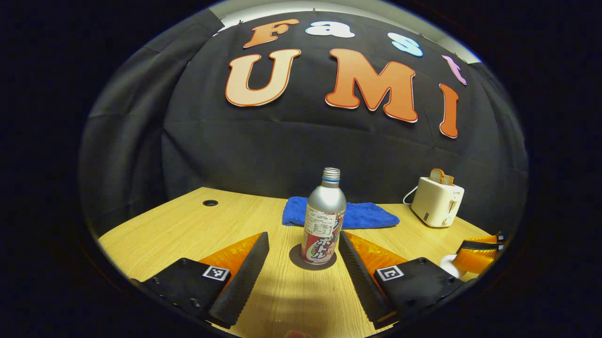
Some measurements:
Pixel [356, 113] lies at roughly 40.6 centimeters from the camera.
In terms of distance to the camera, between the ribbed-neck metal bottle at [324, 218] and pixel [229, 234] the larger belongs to pixel [229, 234].
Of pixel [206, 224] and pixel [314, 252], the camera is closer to pixel [314, 252].
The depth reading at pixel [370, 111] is 40.0 centimeters.
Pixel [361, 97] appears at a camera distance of 39.1 centimeters.
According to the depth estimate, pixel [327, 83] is 39.3 centimeters from the camera.
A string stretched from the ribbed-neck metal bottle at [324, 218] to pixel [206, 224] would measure 27.1 centimeters.
